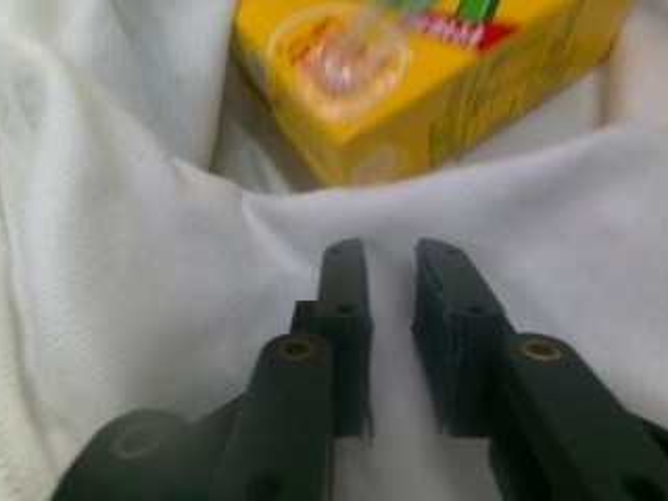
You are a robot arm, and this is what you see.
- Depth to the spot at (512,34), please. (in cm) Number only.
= 10.7
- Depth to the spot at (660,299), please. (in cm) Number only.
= 8.3
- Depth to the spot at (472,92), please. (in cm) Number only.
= 11.5
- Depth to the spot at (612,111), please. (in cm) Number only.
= 13.7
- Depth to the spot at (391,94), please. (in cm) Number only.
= 10.3
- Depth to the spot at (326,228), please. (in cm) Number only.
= 9.3
